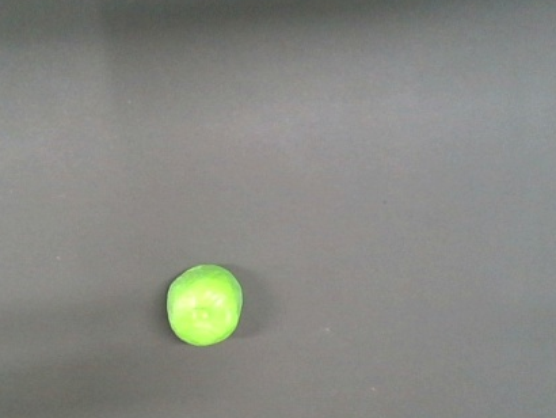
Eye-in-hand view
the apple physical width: 0.071 m.
